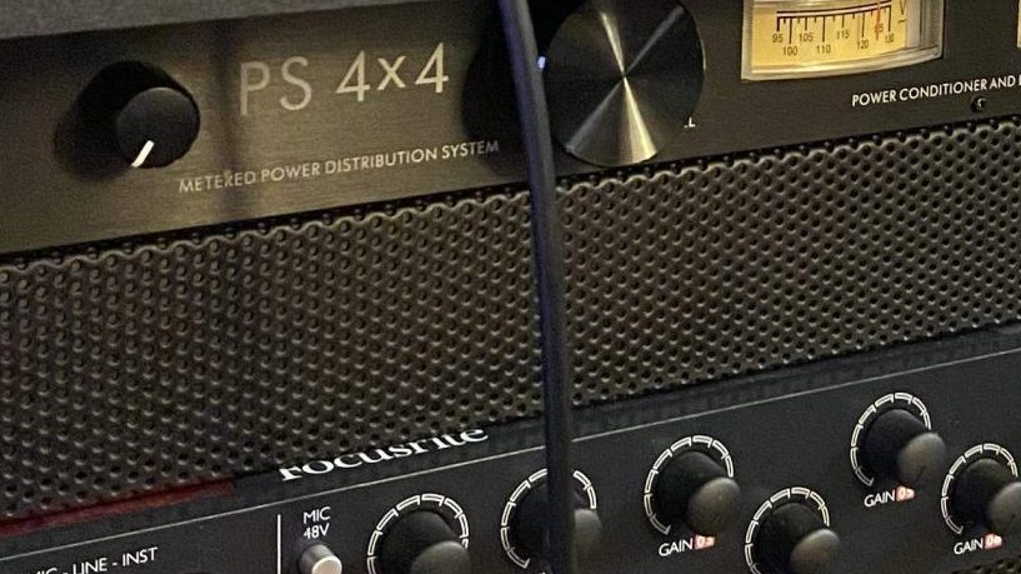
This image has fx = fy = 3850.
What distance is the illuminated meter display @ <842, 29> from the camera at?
~82.9 cm
